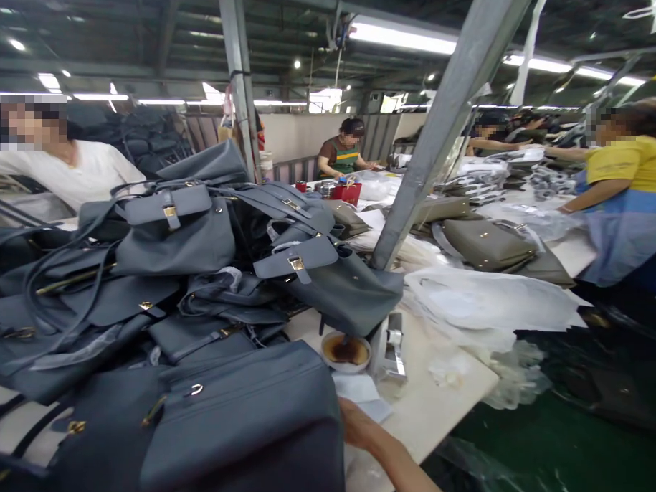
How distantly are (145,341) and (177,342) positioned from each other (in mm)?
92

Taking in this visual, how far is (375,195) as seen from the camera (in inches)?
62.94

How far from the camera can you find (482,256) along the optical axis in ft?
2.97

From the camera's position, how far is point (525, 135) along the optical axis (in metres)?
2.90

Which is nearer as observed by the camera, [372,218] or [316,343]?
[316,343]

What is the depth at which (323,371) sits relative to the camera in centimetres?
32.8

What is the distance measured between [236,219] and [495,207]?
1.46 m

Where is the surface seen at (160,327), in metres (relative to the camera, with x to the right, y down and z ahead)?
(-0.350, 0.226, 0.426)

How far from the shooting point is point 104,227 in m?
0.56

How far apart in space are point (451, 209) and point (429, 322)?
630mm

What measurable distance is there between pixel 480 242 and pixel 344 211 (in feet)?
1.66

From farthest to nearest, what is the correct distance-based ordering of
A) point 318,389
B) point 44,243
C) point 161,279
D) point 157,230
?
point 44,243, point 161,279, point 157,230, point 318,389

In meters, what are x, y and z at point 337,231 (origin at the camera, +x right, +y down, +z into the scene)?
(0.025, -0.058, 0.687)

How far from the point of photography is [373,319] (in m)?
0.56

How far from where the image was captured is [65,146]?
822 mm

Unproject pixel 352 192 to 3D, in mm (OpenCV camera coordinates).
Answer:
(117, -371, 1212)

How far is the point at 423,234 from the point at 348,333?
0.76 metres

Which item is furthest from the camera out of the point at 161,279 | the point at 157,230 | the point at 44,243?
the point at 44,243

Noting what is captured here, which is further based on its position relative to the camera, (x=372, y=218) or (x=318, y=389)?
(x=372, y=218)

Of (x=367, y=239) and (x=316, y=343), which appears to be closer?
(x=316, y=343)

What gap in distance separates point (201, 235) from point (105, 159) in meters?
1.13

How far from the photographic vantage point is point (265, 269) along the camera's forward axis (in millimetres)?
480

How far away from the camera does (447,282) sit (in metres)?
0.83
